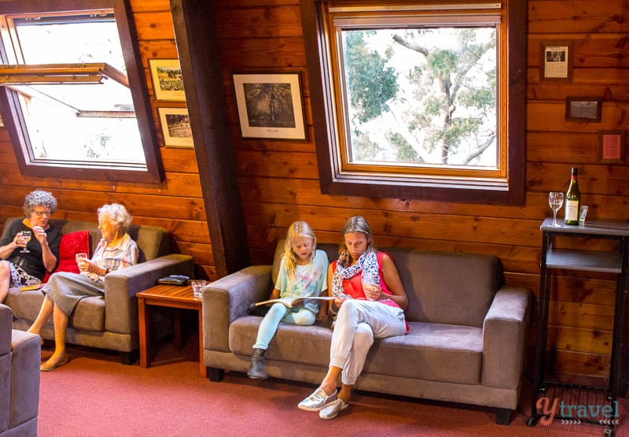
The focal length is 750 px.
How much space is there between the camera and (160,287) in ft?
14.8

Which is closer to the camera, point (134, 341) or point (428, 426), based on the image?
point (428, 426)

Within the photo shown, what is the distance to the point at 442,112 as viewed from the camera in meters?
4.12

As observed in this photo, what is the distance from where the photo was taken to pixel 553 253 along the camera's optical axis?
390cm

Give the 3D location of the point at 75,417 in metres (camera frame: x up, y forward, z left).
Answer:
(-1.01, 3.80, 1.21)

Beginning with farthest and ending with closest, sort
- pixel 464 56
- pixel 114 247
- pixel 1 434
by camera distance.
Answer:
pixel 114 247, pixel 464 56, pixel 1 434

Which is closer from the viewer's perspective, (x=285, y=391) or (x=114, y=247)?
(x=285, y=391)

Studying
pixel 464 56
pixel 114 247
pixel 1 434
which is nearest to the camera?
pixel 1 434

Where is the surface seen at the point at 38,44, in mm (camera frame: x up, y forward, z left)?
(1139, 4898, 1806)

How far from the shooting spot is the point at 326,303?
4.15 m

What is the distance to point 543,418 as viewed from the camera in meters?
3.65

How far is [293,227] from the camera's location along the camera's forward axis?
423 centimetres

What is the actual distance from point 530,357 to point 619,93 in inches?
60.2

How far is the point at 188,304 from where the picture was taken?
4312 mm

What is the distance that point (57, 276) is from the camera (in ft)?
14.7

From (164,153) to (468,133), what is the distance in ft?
6.40

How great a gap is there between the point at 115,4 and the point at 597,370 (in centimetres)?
344

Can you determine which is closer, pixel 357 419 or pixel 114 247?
pixel 357 419

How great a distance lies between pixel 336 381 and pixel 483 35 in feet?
6.26

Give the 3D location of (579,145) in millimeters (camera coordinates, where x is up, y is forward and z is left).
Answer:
(375, 3830, -1360)

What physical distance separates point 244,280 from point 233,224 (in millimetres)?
524

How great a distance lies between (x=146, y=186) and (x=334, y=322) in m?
1.80

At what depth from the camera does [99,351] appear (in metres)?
4.72
